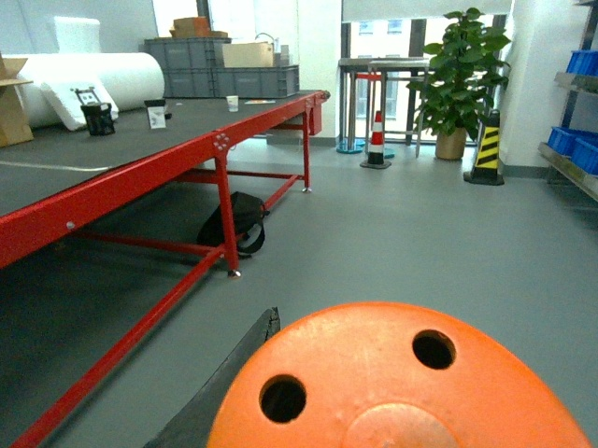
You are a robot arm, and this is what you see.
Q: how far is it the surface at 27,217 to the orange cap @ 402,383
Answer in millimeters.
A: around 1087 millimeters
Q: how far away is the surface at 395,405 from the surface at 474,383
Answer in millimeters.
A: around 18 millimeters
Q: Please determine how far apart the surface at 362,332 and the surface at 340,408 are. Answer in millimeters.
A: around 18 millimeters
